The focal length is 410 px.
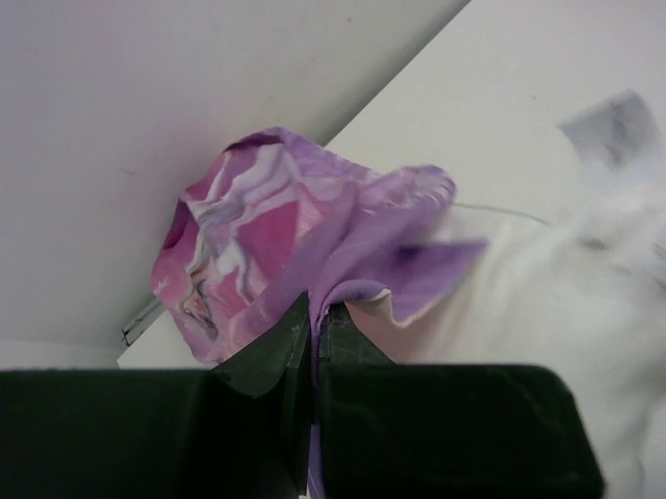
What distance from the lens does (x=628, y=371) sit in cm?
45.5

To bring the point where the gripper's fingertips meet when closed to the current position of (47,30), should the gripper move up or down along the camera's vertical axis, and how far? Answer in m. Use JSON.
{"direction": "up", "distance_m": 0.238}

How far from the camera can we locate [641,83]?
56.0cm

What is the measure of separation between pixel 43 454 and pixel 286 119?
68.6 cm

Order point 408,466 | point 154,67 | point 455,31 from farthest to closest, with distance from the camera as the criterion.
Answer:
point 455,31 > point 154,67 > point 408,466

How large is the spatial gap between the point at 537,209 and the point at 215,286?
0.460 meters

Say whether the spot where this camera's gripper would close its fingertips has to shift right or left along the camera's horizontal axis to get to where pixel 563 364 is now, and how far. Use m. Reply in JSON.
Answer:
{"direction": "right", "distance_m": 0.276}

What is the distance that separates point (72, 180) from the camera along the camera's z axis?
0.535 metres

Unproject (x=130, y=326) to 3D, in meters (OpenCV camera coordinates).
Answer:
(-0.403, 0.155, 0.802)

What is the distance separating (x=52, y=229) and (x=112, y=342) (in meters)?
0.328

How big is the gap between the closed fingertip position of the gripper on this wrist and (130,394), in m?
0.117

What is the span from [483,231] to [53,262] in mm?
630

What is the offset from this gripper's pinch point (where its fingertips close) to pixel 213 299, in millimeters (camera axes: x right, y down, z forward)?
(-163, 55, 424)

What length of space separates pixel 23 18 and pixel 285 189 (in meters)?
0.318

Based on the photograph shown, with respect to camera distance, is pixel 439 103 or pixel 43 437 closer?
pixel 43 437

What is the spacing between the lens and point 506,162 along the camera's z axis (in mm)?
595

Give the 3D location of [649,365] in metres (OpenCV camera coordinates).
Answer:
(0.356, 0.132, 0.451)

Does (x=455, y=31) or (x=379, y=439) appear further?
(x=455, y=31)

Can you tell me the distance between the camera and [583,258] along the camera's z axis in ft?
1.669

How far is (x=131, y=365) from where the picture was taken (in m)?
0.737

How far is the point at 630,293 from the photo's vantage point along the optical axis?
47.5 centimetres

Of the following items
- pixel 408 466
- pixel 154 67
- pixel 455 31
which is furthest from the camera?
pixel 455 31

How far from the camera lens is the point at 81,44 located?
1.437 feet

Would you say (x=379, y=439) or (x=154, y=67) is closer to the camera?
(x=379, y=439)

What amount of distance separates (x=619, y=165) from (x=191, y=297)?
61.8 centimetres

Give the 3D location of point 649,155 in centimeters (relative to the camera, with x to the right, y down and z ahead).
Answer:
(41.3, -12.2, 52.6)

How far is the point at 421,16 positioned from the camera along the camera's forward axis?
2.264ft
